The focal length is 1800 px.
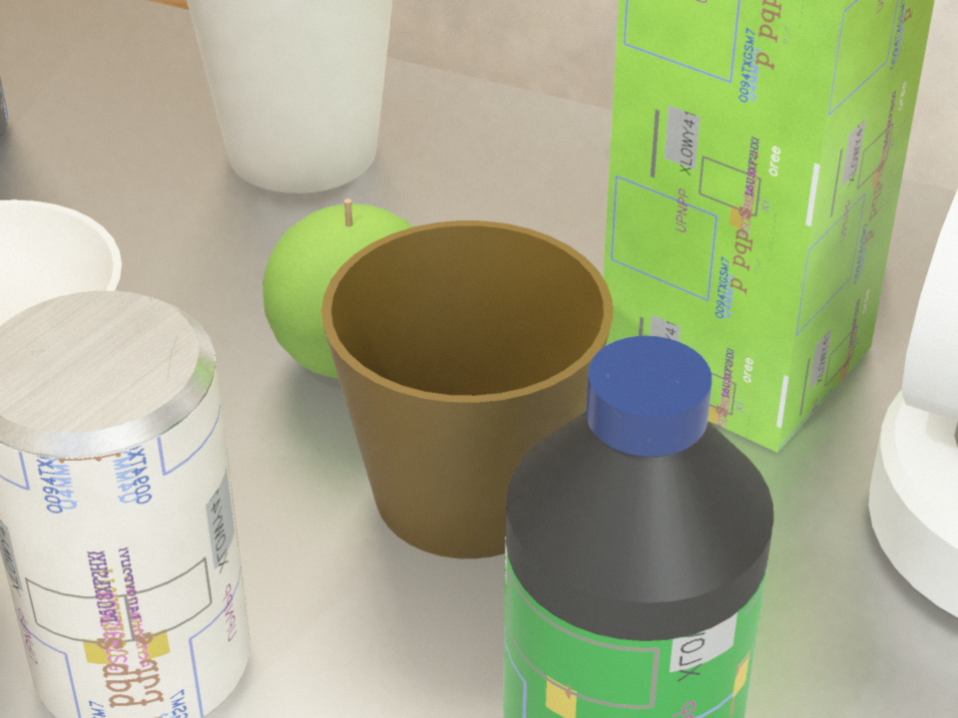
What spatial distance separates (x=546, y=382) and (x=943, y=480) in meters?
0.13

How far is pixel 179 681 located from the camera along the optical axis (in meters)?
0.52

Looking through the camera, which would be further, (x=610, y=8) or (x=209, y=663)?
(x=610, y=8)

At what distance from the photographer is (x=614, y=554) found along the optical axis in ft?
1.44

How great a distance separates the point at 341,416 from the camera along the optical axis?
0.64 m

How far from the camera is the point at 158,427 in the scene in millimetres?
458

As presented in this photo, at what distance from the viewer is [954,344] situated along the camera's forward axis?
1.698ft

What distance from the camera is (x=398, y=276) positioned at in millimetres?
592

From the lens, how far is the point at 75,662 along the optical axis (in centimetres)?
50.5

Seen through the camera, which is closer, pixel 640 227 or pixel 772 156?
pixel 772 156

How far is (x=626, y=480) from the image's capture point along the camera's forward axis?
0.44 m

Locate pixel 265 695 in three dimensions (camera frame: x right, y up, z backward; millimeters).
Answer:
(-64, -101, -543)

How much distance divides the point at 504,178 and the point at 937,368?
27.0 cm

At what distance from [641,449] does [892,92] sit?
0.658ft

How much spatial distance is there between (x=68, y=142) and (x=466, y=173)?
172 millimetres

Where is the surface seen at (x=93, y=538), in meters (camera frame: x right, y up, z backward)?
(-0.101, -0.047, -0.471)

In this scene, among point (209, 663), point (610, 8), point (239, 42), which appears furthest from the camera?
point (610, 8)
